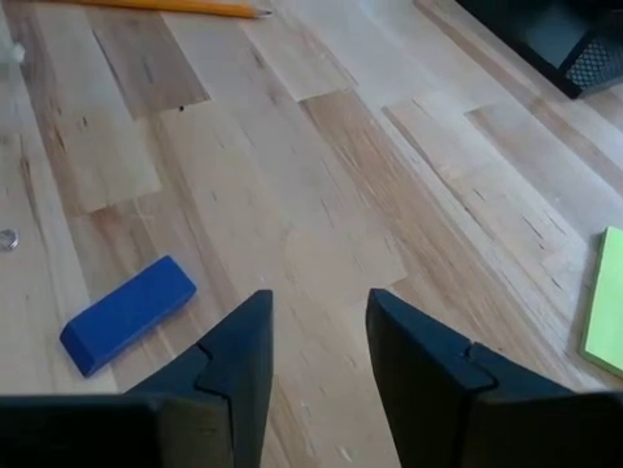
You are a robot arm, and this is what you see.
- distance between the point at [493, 239] and the point at [526, 384] (centimeters): 15.6
- distance between the point at [186, 229] and the point at [223, 328] (centimeters): 11.4
- distance between the point at [181, 196] and the point at [362, 248] (centimeters): 8.7
- depth order the point at [362, 248] vs the point at [526, 384] - farther: point at [362, 248]
- which farther the point at [223, 328] vs the point at [493, 239]: point at [493, 239]
- camera-to-point at [181, 196] distance (centimeters): 19.3
